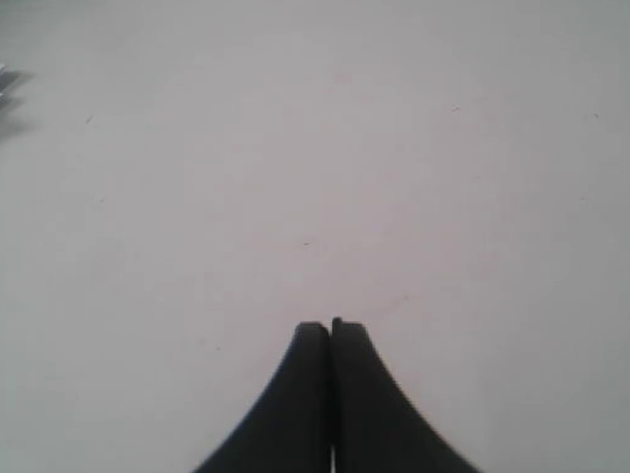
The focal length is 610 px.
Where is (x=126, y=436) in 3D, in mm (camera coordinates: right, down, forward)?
(-86, 91, 286)

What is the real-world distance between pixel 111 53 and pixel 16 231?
0.266m

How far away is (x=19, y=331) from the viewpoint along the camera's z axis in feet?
1.123

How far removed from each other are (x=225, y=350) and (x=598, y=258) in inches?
7.99

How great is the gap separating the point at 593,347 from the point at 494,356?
0.149 ft

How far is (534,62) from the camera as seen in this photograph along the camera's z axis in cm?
48.9

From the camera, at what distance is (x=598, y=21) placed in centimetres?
52.8

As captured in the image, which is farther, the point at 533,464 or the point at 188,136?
the point at 188,136

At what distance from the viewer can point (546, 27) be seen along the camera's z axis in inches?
20.93

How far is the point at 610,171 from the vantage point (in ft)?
1.242

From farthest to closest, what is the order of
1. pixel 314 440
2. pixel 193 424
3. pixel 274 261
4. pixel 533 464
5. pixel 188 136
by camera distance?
1. pixel 188 136
2. pixel 274 261
3. pixel 193 424
4. pixel 533 464
5. pixel 314 440

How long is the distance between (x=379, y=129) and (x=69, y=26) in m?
0.422

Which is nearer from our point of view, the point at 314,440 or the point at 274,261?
the point at 314,440

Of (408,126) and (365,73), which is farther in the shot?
(365,73)

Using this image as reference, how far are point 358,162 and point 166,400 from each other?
205mm

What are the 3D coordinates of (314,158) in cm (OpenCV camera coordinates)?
(0.0, -5.5, 42.8)

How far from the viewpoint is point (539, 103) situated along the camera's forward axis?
445mm

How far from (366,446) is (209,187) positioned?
0.356 metres

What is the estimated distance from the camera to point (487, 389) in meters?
0.279

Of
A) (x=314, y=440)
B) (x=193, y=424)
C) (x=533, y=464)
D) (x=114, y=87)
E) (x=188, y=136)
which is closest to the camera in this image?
(x=314, y=440)

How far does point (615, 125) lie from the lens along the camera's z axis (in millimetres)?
413

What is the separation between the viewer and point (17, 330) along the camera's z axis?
34.3cm

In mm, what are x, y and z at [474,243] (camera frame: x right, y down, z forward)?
(91, 4, 347)
